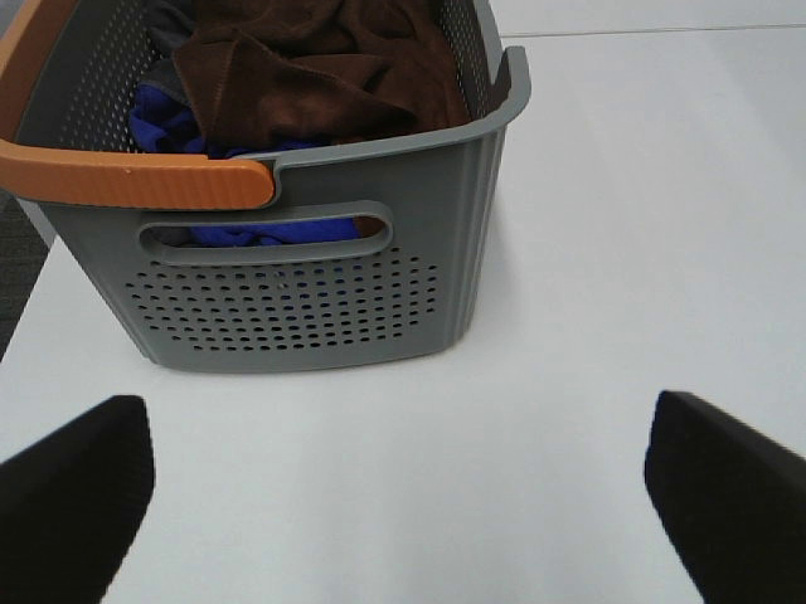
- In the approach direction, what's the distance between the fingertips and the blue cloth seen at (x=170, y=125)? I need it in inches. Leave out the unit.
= 15.4
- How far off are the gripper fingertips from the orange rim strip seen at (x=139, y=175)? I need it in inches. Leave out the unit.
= 7.6
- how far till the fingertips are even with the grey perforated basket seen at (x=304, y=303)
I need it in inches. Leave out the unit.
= 8.6
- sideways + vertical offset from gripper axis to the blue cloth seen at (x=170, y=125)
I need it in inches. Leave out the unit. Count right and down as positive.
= [-6.7, -0.4]
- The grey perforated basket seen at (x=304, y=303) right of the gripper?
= no
